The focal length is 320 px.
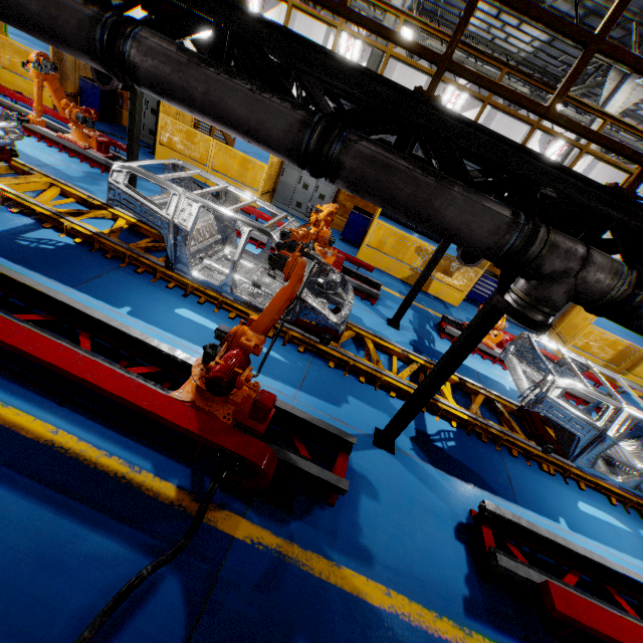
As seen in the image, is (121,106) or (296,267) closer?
(296,267)

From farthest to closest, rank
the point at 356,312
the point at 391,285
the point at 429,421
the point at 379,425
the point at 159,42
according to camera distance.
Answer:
the point at 391,285 → the point at 356,312 → the point at 429,421 → the point at 379,425 → the point at 159,42

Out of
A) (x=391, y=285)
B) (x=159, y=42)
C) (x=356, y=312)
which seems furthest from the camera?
(x=391, y=285)

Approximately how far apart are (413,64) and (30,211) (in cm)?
772

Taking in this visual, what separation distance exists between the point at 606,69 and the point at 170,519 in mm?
18365

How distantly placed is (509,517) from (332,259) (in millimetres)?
6660

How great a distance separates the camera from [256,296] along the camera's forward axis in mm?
6418

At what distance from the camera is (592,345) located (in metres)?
11.1

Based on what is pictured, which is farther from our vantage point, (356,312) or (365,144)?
(356,312)

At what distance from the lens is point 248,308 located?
6.18 meters

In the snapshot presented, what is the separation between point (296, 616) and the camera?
9.97 feet

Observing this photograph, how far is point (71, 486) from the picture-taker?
3.15 metres

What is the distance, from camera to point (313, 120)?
2781mm

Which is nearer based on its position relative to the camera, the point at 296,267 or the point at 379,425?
the point at 296,267

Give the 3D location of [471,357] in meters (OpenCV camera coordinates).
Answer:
(4.11, 0.98, 8.80)

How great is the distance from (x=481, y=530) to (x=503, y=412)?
325 cm

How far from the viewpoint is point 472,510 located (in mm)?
4707

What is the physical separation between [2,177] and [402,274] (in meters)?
10.8

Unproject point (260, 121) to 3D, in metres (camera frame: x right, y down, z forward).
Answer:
(-0.53, -1.75, 2.80)

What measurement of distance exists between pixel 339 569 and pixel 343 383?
288 cm

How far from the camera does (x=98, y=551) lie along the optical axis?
2.86m

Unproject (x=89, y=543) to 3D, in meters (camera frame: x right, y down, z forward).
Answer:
(-2.08, 1.99, 2.88)

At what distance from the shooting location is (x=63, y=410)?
3674mm
